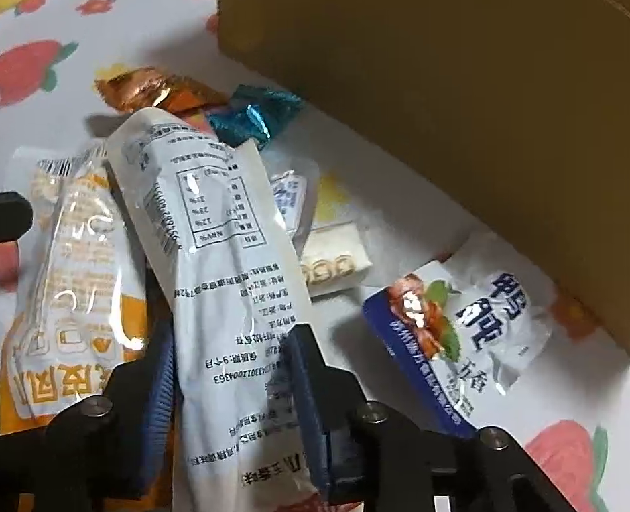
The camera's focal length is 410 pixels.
Prompt: need distance the surface at (x=4, y=25) to the surface at (x=400, y=51)
Roughly is fine. Use a full sentence.
Response: Going straight from the surface at (x=4, y=25) to the surface at (x=400, y=51) covers 30 centimeters.

Prompt: the depth at the surface at (x=421, y=124)? Roughly is fine. Use a full sentence.
Response: By my estimate, the surface at (x=421, y=124) is 18 centimeters from the camera.

Prompt: What depth would a depth sensor at the camera report for the surface at (x=583, y=237)? Roughly is fine. Use a full sentence.
Response: The surface at (x=583, y=237) sits 15 centimeters from the camera.

Prompt: hey which is further back, the surface at (x=17, y=210) or the surface at (x=4, y=25)
Use a full sentence.
Response: When the surface at (x=17, y=210) and the surface at (x=4, y=25) are compared by camera distance, the farther is the surface at (x=4, y=25).

Prompt: Let me check the distance from the surface at (x=583, y=237) to the surface at (x=238, y=236). Roughly is fine. Use a full sentence.
Response: The distance from the surface at (x=583, y=237) to the surface at (x=238, y=236) is 15 centimeters.

Prompt: Where along the depth axis is the surface at (x=14, y=338), counting from the camera? Roughly is fine. Use a full sentence.
Response: From the viewpoint of this photo, the surface at (x=14, y=338) is 11 centimeters away.

Prompt: For the surface at (x=400, y=51) and the surface at (x=238, y=236), whose distance to the camera is larger? Use a full sentence.
Response: Comparing the surface at (x=400, y=51) with the surface at (x=238, y=236), the object at greater depth is the surface at (x=400, y=51).

Prompt: Estimate the distance that separates the surface at (x=17, y=210) and the surface at (x=14, y=338). Roughly is fine. Reply in plain English.
Response: Straight-line distance, the surface at (x=17, y=210) to the surface at (x=14, y=338): 4 centimeters.

